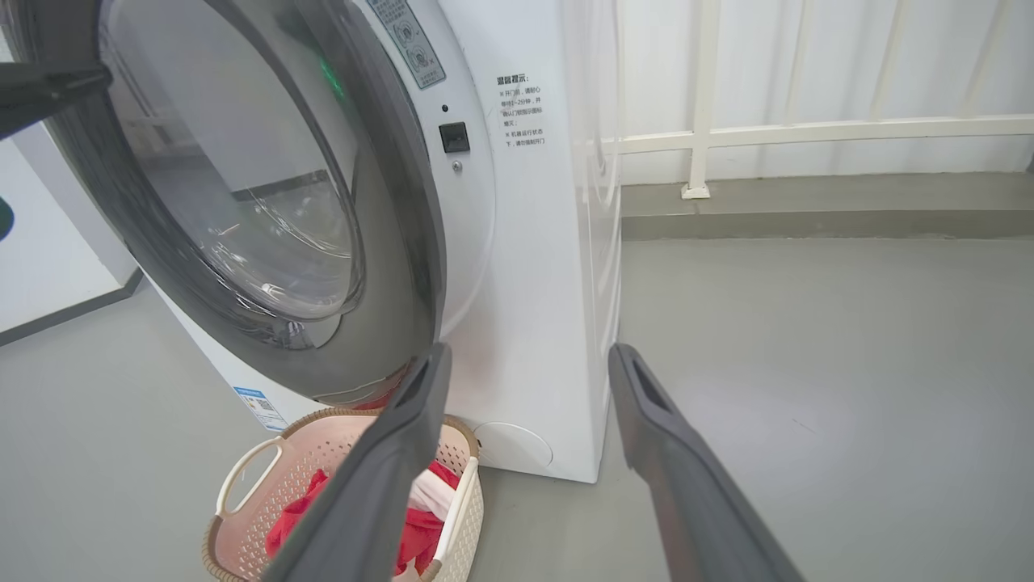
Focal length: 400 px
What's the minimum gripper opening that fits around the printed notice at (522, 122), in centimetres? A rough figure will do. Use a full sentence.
In reality, the printed notice at (522, 122) is 3 centimetres wide.

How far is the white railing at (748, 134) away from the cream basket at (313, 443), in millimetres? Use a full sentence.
The direct distance between the white railing at (748, 134) and the cream basket at (313, 443) works out to 1244 millimetres.

